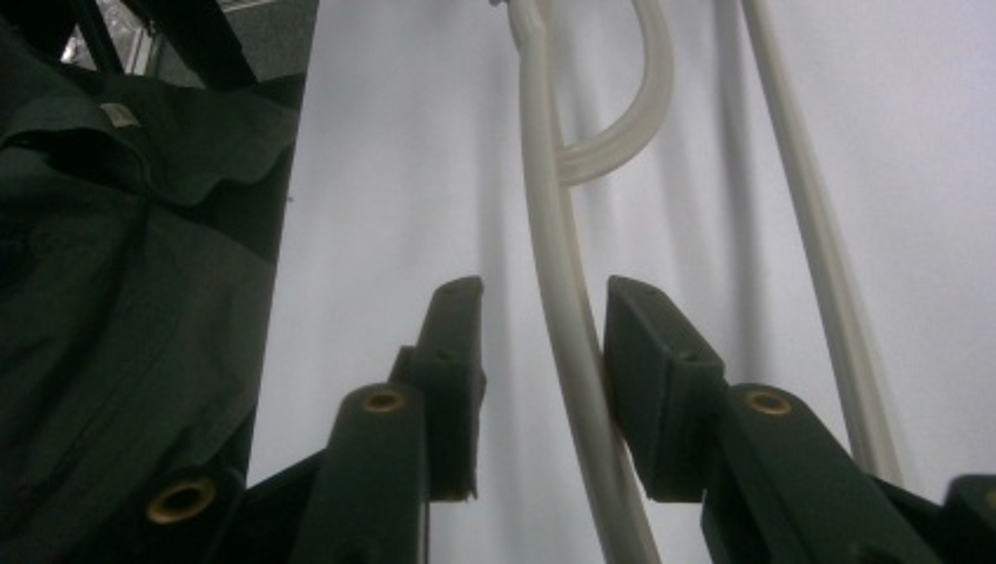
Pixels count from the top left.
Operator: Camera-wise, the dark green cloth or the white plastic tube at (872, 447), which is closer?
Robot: white plastic tube
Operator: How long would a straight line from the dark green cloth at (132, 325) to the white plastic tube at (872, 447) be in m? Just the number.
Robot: 0.375
